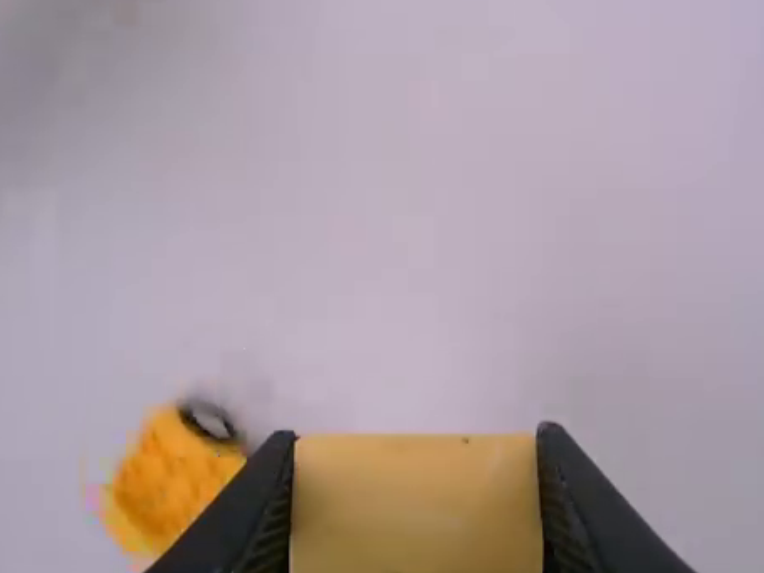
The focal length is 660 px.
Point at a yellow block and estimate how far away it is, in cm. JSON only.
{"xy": [413, 526], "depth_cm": 8.2}
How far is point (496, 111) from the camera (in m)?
0.304
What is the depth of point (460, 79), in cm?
31.1
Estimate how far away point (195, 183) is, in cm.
33.0
